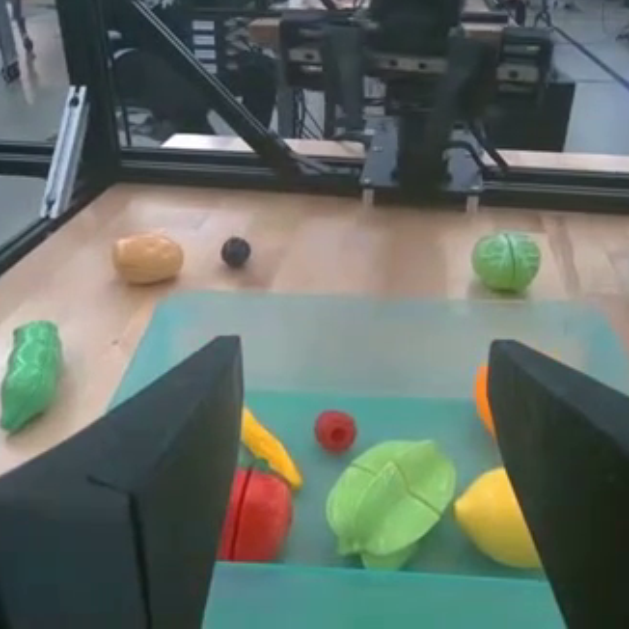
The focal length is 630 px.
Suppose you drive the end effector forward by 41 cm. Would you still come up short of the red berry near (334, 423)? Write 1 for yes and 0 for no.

0

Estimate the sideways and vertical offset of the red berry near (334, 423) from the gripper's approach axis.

0.5 cm to the right / 14.0 cm down

